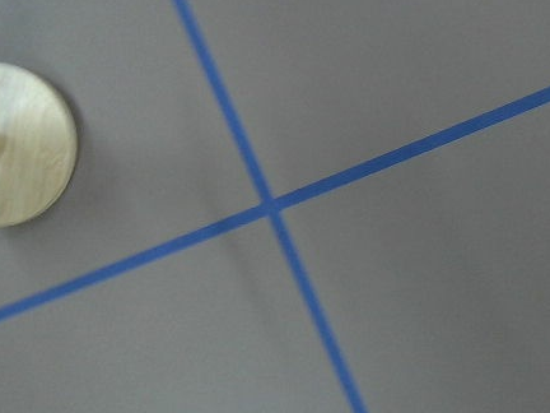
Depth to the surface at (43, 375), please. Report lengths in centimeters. 48.4 centimeters.
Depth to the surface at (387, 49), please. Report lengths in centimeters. 41.4 centimeters.
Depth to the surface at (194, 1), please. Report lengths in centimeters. 43.7 centimeters.
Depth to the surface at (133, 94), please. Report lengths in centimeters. 45.2 centimeters.
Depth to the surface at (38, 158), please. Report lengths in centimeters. 45.6 centimeters.
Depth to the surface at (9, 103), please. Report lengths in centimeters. 45.6 centimeters.
